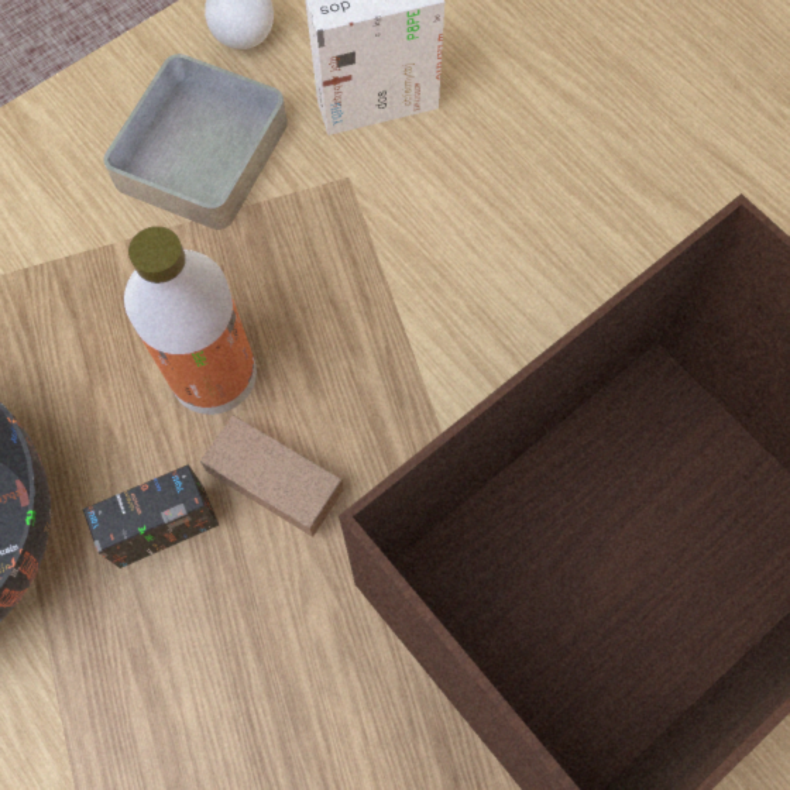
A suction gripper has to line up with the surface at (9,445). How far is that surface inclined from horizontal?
63°
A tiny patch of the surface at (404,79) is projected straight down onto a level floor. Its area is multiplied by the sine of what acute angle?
0°
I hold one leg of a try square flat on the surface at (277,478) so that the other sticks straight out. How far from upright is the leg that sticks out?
0°
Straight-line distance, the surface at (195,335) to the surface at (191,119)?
11.4 inches
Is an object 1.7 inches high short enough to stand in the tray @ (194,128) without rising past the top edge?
No
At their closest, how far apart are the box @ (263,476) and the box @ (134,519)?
0.4 inches
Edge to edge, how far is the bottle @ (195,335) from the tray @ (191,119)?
3.6 inches
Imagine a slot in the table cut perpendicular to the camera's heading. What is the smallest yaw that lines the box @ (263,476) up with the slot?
31°
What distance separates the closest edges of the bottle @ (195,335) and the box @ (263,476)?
0.6 inches
